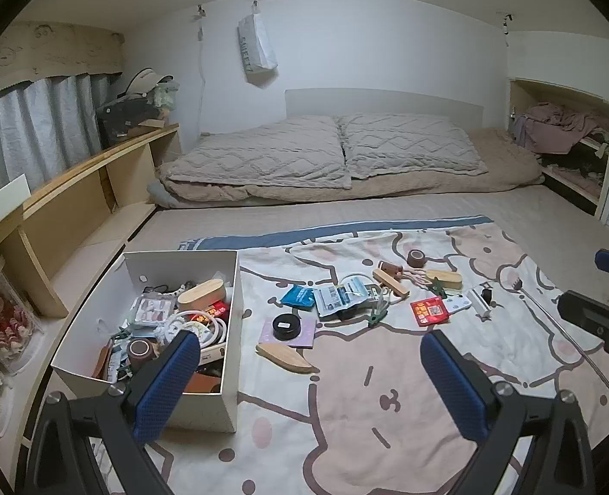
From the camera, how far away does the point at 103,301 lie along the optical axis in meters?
0.374

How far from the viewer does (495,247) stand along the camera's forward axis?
595 mm

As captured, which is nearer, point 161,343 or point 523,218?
point 161,343

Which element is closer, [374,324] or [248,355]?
[248,355]

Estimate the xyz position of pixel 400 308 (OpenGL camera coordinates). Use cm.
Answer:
(18.5, -11.6, -47.6)

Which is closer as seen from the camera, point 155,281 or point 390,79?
point 155,281

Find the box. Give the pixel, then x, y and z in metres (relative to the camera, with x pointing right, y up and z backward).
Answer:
(229,410), at (-0.090, -0.191, -0.259)

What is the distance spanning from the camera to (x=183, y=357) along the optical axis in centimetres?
8.8

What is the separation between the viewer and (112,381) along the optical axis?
0.908ft

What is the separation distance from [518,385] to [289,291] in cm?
47.3

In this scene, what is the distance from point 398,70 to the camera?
1.066 meters

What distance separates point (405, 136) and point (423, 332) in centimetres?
87.9

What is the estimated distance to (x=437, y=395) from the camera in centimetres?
30.6

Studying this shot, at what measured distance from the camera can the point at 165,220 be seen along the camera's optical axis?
2.854ft

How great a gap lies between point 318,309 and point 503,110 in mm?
1710

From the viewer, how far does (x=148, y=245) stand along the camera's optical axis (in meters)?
0.723

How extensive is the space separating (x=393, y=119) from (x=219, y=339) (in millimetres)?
1141

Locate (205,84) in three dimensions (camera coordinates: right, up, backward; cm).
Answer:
(-48.1, 80.0, -104.9)
